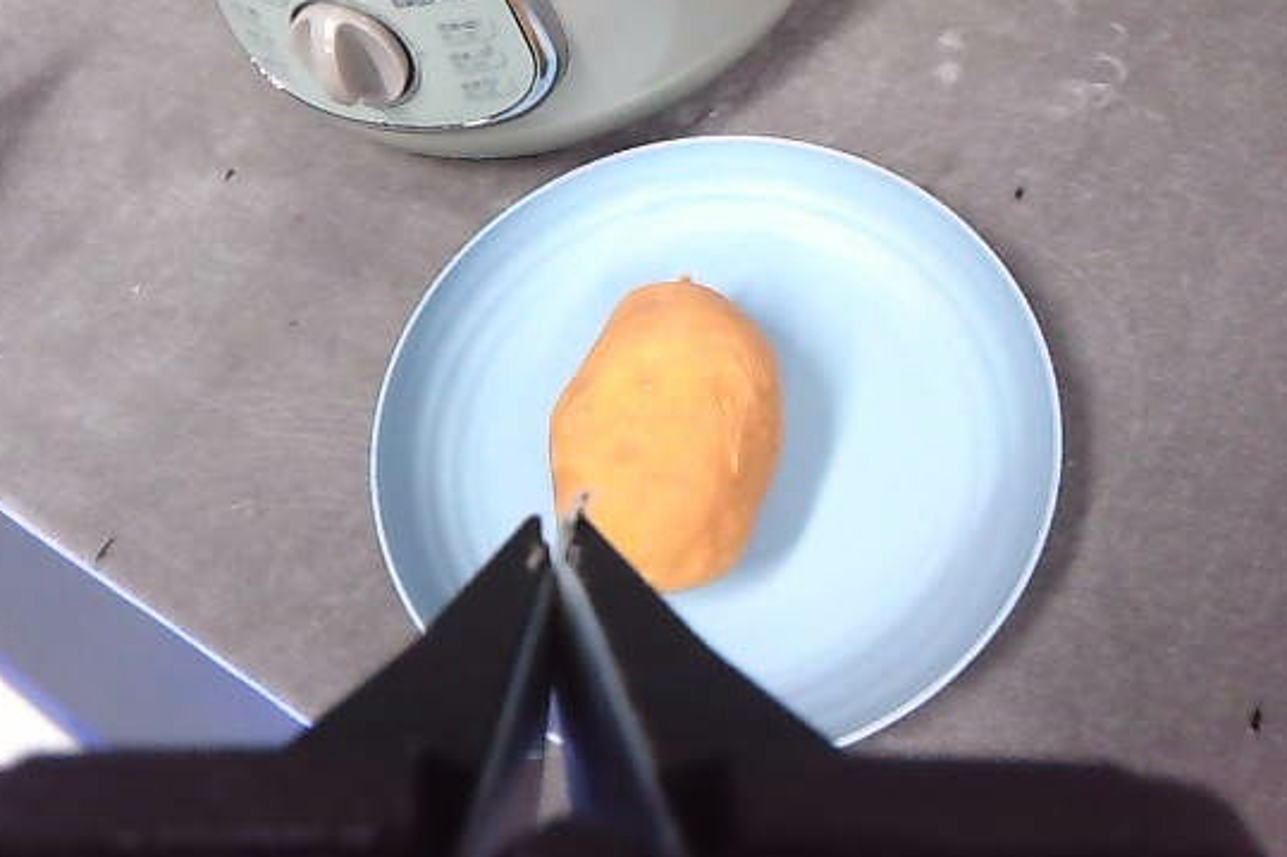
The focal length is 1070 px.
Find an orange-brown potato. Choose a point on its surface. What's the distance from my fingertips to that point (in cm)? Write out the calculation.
Where the fingertips would meet: at (555, 543), depth: about 13.4 cm
Orange-brown potato: at (667, 421), depth: about 28.8 cm
Forward = object depth - fingertip depth = 28.8 - 13.4 = 15.4 cm
Right of the fingertips: about 3.0 cm
Down from the fingertips: about -0.3 cm
Total distance = sqrt(forward^2 + right^2 + down^2) = sqrt(15.4^2 + 3.0^2 + (-0.3)^2) = 15.7 cm
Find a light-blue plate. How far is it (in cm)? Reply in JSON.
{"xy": [906, 516], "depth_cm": 30.9}
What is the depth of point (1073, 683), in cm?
28.4
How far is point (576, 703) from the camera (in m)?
0.107
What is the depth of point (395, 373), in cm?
35.5
